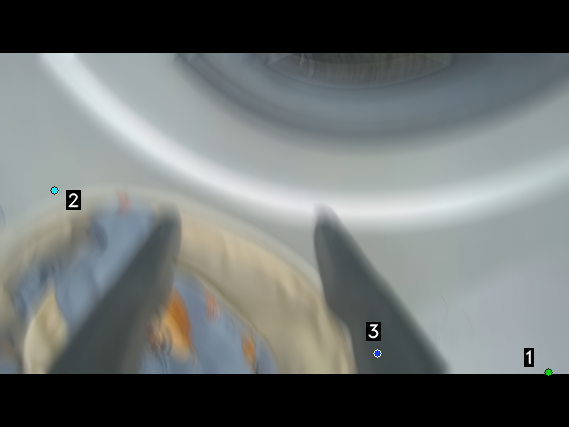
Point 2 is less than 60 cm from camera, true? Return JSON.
{"estimate": true}

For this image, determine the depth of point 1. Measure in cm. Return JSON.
{"estimate_cm": 75.2}

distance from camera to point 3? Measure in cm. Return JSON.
{"estimate_cm": 7.6}

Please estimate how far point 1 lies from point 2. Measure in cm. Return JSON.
{"estimate_cm": 95.1}

